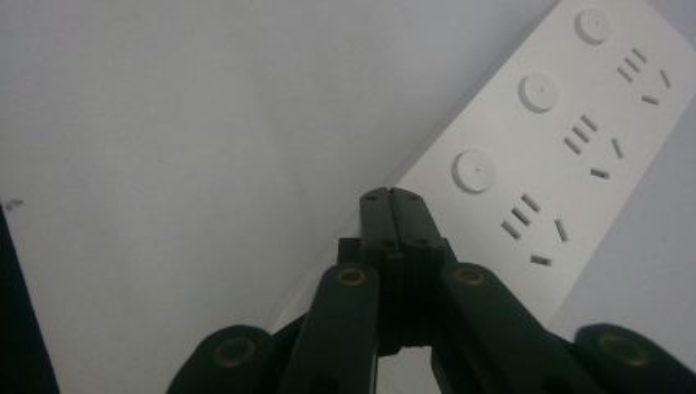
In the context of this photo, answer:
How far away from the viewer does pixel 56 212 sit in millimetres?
121

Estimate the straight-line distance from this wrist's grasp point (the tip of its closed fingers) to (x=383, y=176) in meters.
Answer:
0.040

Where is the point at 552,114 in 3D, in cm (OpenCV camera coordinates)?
(7.7, -3.1, 13.3)

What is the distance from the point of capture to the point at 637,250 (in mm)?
168

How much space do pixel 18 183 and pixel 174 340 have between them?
7.5cm

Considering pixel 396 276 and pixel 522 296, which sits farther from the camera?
pixel 522 296

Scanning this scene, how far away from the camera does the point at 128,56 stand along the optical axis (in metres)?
0.137

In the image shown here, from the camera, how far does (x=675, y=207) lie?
0.583 ft

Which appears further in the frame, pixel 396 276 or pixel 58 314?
pixel 58 314

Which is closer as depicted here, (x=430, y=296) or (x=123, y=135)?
(x=430, y=296)

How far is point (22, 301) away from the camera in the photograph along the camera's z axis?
11.4 centimetres

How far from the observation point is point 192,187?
0.132 metres

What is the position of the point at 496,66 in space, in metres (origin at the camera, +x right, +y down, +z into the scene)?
(0.059, -0.052, 0.141)

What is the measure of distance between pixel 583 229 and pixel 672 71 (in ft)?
0.282

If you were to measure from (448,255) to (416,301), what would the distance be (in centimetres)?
1.3

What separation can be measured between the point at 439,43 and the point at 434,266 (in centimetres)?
13.1

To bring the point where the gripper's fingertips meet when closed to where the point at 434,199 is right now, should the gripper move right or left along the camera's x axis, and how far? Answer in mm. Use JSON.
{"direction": "right", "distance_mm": 20}

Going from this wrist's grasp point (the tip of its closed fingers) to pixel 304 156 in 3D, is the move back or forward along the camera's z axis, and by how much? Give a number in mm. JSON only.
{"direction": "forward", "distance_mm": 31}

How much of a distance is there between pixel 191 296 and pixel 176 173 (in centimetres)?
4.5

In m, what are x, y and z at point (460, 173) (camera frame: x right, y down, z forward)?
(0.038, -0.008, 0.119)

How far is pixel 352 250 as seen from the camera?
0.084 meters

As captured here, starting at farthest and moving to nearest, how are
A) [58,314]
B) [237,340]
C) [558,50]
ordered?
[558,50] → [58,314] → [237,340]

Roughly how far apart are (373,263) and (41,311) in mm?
114

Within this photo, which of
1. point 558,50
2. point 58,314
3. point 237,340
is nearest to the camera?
point 237,340

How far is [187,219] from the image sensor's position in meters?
0.130

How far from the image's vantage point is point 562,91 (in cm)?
13.7

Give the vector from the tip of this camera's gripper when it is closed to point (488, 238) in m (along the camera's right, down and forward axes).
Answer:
(0.038, 0.007, 0.006)
